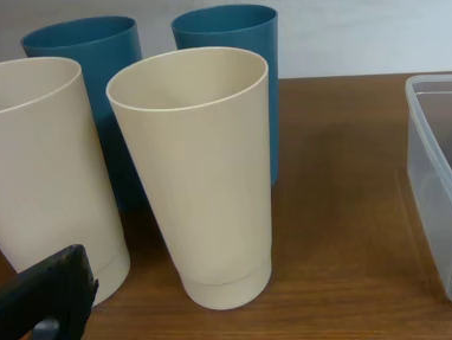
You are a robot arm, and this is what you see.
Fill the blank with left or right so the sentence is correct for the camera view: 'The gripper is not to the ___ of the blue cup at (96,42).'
left
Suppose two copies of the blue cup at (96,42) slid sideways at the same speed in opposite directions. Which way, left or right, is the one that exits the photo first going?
left
